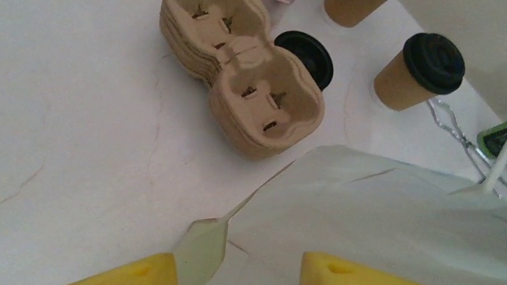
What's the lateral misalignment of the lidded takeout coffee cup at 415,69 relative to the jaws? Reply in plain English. To be in line with the lidded takeout coffee cup at 415,69, the fingertips should slide 225 millimetres right.
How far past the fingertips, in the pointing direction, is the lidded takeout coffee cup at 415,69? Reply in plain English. The approach depth from the fingertips to the lidded takeout coffee cup at 415,69 is about 356 millimetres.
